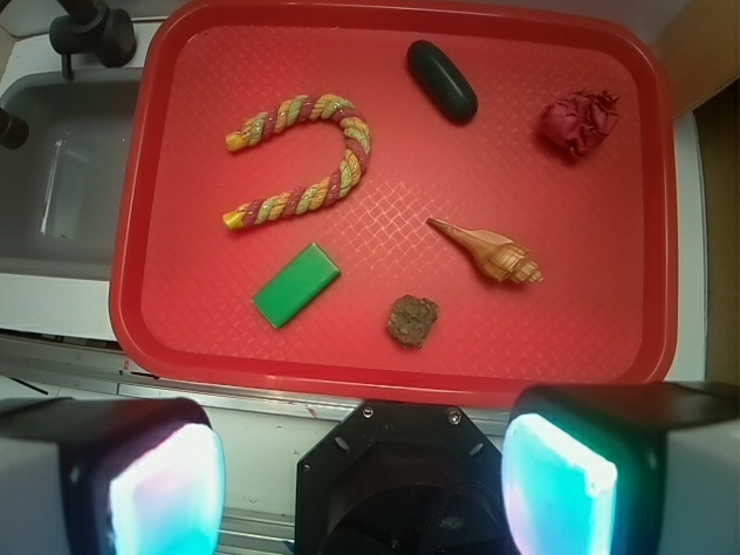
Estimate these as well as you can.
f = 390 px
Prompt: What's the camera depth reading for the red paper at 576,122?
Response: Roughly 10.8 inches

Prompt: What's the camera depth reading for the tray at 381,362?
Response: Roughly 11.1 inches

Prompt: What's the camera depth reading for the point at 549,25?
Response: Roughly 11.7 inches

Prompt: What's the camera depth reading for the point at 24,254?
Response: Roughly 12.1 inches

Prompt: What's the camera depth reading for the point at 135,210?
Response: Roughly 11.3 inches

